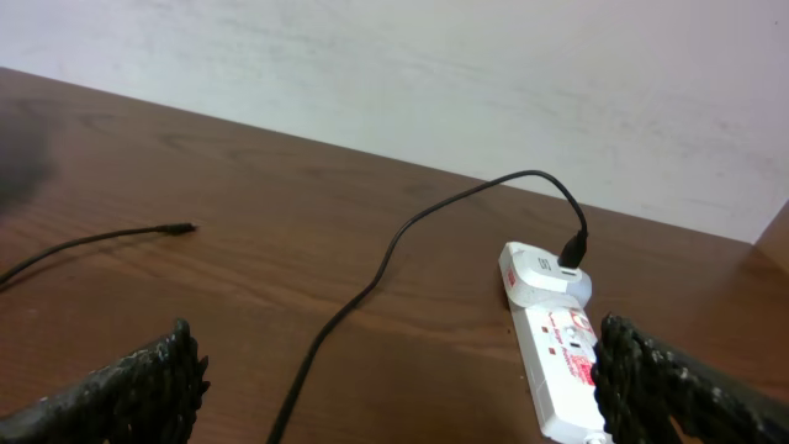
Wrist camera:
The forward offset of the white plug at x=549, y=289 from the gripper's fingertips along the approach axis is 21.3 cm.
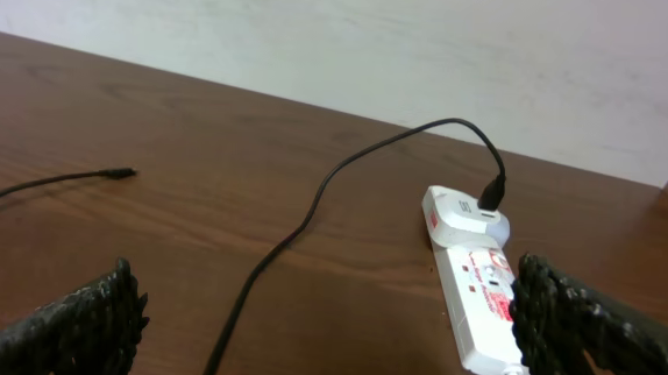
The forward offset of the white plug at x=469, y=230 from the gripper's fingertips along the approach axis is 21.3 cm.
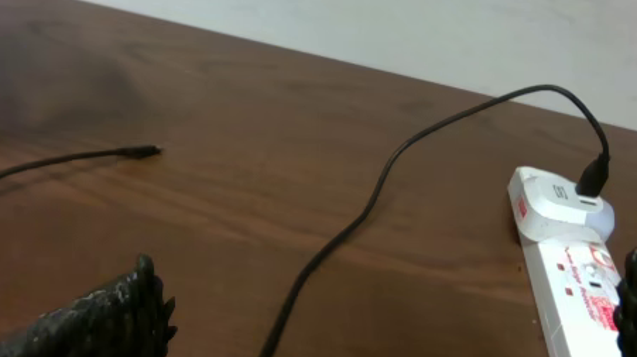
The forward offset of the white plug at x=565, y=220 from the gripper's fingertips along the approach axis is 21.3 cm.
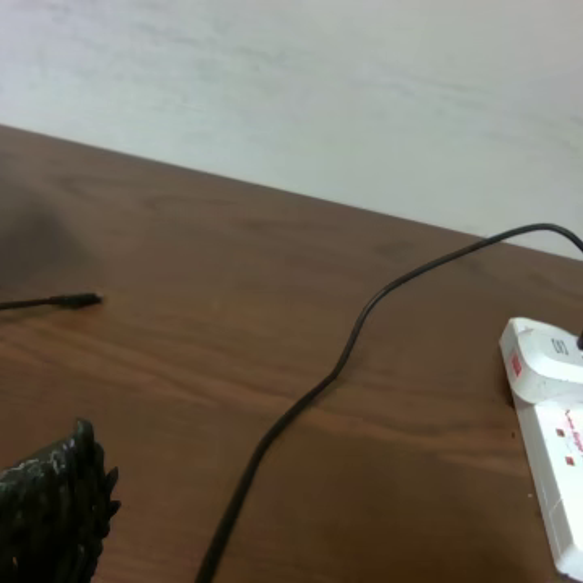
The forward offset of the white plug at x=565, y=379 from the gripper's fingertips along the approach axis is 21.3 cm.
